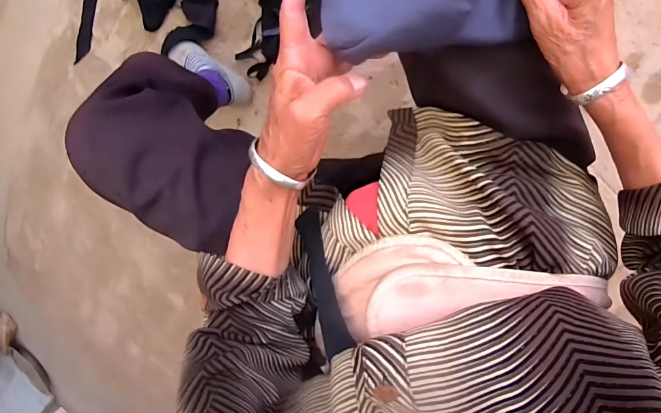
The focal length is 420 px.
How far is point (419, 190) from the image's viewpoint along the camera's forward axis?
0.331m

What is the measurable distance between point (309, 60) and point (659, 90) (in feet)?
2.335

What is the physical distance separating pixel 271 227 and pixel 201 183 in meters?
0.137

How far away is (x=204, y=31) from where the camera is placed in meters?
0.789

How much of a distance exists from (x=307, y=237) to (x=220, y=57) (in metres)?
0.570

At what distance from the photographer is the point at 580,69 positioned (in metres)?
0.232

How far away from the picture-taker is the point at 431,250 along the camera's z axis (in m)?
0.306

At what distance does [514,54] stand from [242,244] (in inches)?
10.34

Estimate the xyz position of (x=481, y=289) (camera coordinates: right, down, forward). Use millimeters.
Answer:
(107, 63, 288)

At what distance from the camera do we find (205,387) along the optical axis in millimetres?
313

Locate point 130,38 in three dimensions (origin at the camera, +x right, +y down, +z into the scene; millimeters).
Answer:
(-512, -372, 884)

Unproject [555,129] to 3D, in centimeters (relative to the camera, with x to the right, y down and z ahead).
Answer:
(18.3, -6.0, 30.4)

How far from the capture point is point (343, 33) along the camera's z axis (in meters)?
0.282

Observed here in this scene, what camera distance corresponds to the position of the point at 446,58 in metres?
0.292

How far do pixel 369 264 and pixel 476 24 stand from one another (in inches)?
7.83

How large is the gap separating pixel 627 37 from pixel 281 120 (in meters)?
0.696

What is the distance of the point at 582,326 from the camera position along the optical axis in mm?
216

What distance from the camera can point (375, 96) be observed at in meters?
0.792
